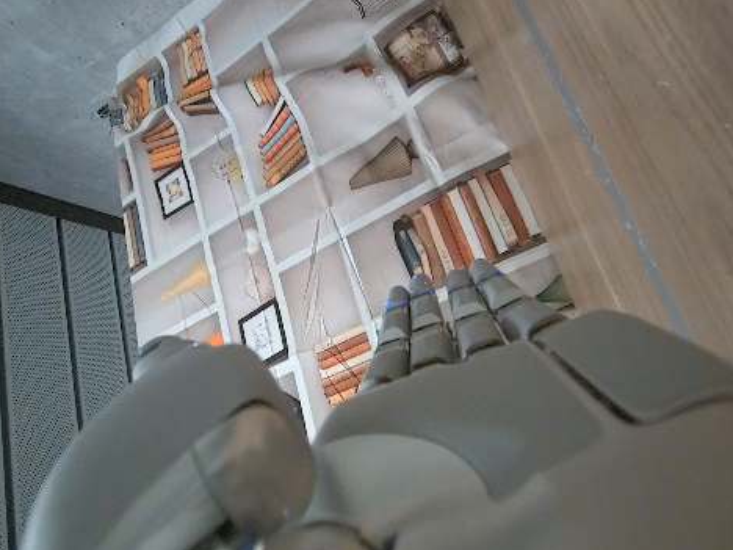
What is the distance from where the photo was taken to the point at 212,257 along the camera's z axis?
757mm

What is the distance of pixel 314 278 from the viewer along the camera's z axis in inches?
25.69

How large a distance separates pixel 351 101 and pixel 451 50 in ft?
0.650

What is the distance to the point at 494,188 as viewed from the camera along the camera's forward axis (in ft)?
1.837

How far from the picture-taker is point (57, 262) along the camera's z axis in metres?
1.386

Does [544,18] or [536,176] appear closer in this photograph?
[544,18]

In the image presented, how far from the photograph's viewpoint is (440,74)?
626 millimetres

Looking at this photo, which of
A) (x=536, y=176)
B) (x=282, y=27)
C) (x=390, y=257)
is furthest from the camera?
(x=282, y=27)

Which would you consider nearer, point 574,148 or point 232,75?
point 574,148

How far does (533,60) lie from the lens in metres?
0.334

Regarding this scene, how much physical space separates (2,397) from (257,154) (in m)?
1.124

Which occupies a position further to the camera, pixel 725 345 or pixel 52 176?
pixel 52 176

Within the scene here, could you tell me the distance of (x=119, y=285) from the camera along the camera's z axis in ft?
5.158

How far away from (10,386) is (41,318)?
0.228 m

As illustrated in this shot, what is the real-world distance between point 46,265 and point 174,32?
97.5 centimetres

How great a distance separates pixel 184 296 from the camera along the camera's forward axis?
76.7 centimetres

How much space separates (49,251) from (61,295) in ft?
0.533

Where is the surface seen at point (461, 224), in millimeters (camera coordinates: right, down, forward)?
(156, -75, 567)

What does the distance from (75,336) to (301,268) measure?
120.4 cm

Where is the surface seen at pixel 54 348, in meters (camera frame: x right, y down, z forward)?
(-1.103, 0.242, 1.274)

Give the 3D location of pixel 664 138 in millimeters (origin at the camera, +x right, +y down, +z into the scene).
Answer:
(168, -70, 191)

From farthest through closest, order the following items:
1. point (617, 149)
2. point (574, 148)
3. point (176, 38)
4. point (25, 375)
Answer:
point (25, 375) → point (176, 38) → point (574, 148) → point (617, 149)

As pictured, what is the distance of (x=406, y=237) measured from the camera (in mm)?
597
